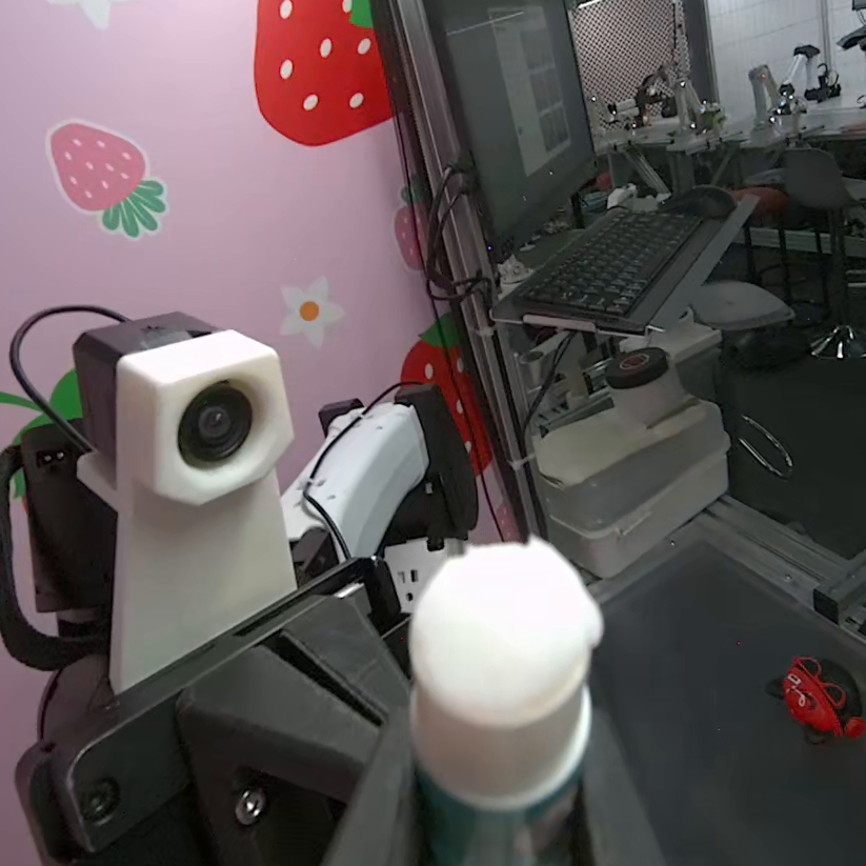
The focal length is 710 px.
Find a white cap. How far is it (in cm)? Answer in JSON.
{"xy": [475, 745], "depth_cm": 6.4}
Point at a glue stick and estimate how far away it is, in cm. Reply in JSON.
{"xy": [523, 644], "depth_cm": 6.7}
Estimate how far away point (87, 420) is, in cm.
17.8
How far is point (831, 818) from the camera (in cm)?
58.8
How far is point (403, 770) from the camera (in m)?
0.07
